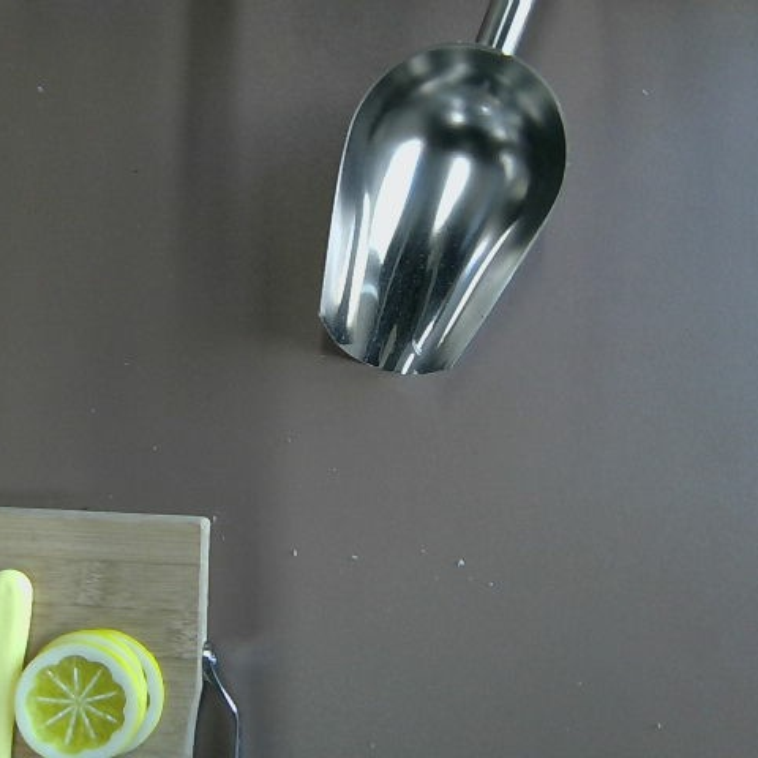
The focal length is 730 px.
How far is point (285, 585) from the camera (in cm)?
36.1
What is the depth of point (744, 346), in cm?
35.3
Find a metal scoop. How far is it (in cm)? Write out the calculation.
Position in the image: (457, 142)
Edge pixels: (343, 161), (552, 205)
Size in pixels = sqrt((552 - 343)**2 + (205 - 161)**2) = 214 px
Actual size ~ 9.5 cm
Distance = focal length * actual size / size in pixels = 730 * 9.5 / 214 = 32.4 cm
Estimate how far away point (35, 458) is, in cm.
36.7
